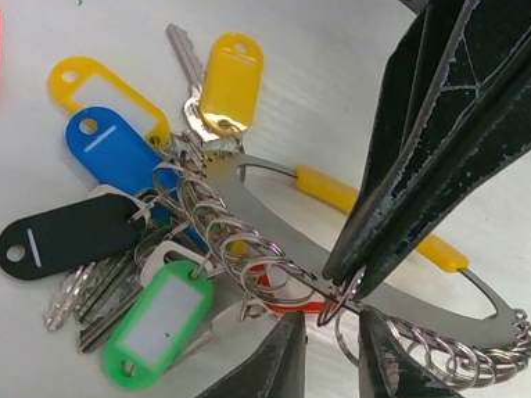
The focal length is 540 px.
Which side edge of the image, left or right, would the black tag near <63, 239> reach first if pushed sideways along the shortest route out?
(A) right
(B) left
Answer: (B) left
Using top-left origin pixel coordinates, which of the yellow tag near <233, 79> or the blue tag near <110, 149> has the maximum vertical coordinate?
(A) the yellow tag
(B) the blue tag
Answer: (B) the blue tag
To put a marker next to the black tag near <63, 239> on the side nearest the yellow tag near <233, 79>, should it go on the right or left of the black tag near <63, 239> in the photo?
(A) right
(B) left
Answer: (A) right
